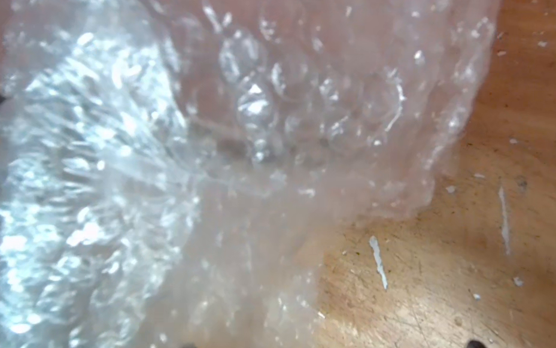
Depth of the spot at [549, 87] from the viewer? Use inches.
4.6 inches
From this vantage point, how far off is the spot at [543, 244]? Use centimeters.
11.9 centimeters
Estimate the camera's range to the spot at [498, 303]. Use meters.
0.129 meters
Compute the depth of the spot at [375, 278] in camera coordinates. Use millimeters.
161 millimeters
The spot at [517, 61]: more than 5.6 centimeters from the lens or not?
yes
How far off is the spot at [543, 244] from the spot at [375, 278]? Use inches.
2.5 inches
